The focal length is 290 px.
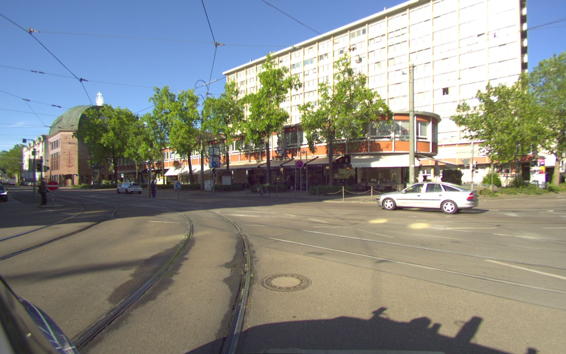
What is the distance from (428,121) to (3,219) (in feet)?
130

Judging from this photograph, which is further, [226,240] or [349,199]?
[349,199]

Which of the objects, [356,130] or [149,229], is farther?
[356,130]

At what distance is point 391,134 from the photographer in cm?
2946

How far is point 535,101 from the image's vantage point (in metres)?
38.7

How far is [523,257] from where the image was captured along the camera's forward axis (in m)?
7.03

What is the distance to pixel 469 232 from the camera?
35.4ft

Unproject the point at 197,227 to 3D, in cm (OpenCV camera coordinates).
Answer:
(-392, 242, 1416)

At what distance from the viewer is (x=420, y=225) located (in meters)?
12.9

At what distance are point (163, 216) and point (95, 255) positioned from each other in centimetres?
1191

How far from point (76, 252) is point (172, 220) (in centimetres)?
826

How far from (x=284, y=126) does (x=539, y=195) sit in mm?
27649

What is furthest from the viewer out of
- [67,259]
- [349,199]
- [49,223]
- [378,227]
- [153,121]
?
[153,121]

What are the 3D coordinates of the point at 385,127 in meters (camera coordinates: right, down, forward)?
(10.87, -4.76, 29.80)

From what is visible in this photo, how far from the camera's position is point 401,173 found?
90.3ft

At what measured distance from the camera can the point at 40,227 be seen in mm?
17118

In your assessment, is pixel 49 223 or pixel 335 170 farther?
pixel 335 170

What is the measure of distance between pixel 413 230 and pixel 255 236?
6.17 m

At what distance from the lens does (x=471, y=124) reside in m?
28.9

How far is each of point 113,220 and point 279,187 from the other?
26.8 meters

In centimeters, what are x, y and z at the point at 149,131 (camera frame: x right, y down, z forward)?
(-2173, -721, 4931)

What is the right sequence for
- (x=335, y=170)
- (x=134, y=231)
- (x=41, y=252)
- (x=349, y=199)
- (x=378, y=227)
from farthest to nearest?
1. (x=335, y=170)
2. (x=349, y=199)
3. (x=134, y=231)
4. (x=378, y=227)
5. (x=41, y=252)

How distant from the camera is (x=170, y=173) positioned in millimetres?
58439
